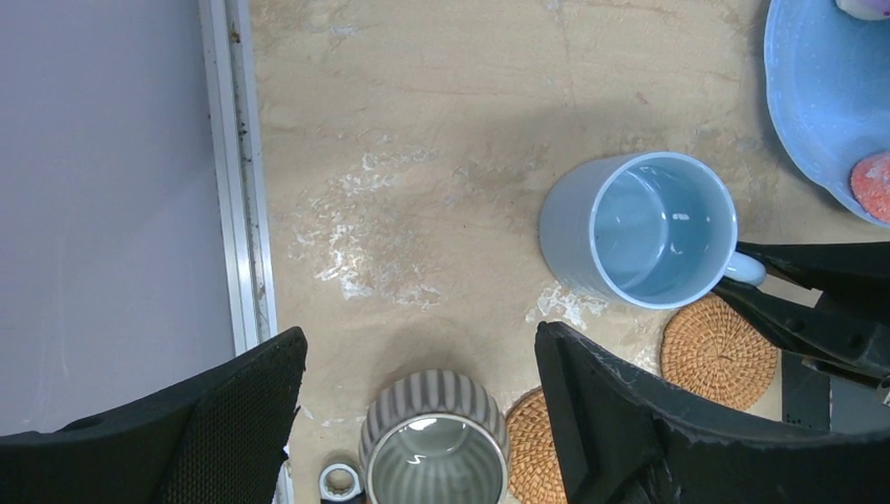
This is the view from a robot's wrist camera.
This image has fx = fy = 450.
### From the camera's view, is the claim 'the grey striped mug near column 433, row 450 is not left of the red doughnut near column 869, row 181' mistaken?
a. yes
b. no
a

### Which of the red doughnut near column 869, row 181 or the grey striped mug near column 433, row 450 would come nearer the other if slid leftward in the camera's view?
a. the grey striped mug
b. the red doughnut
b

